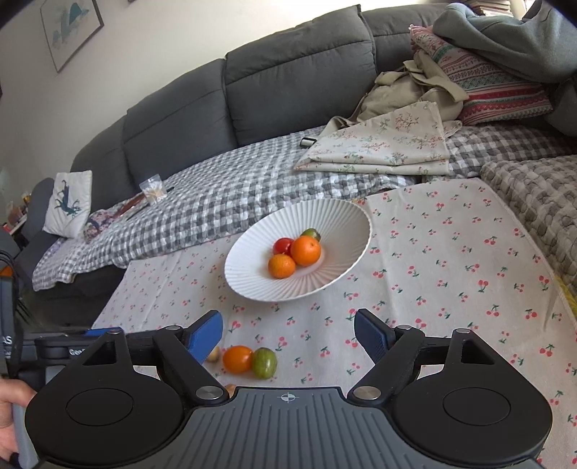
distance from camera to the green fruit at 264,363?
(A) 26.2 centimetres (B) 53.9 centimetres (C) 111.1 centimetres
A
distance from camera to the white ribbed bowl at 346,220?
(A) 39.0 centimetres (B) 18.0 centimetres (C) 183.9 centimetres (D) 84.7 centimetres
A
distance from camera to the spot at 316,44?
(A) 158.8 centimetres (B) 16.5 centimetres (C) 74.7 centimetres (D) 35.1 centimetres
C
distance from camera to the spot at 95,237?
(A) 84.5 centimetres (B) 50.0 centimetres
A
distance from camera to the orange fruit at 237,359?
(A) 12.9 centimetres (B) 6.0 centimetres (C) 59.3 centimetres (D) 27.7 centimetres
D
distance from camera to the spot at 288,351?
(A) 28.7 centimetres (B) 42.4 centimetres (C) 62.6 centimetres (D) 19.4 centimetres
A
